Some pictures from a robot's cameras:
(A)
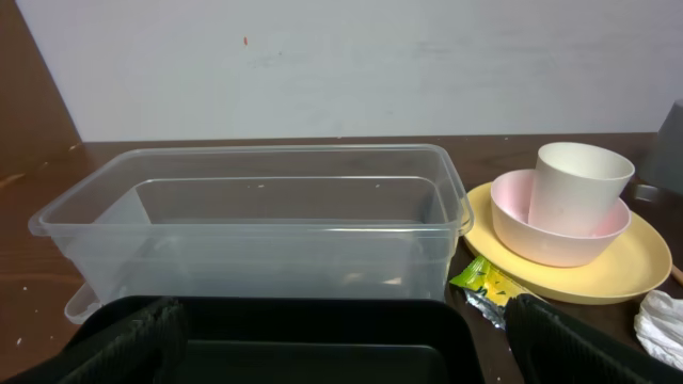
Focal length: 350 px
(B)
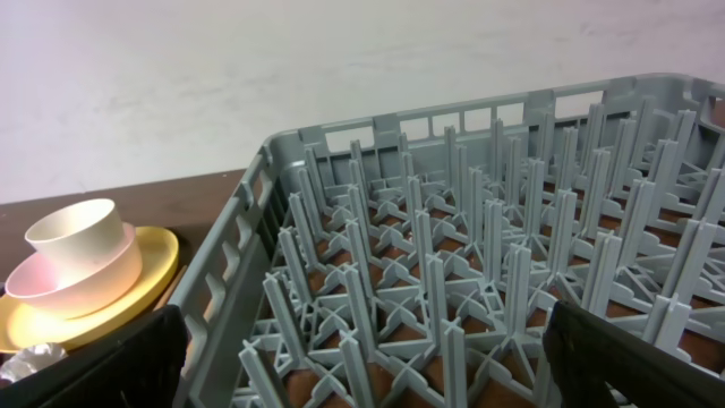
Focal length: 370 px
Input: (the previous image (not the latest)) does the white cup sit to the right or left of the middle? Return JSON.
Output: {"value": "right"}
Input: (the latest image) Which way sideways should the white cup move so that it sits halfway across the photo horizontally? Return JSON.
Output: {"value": "right"}
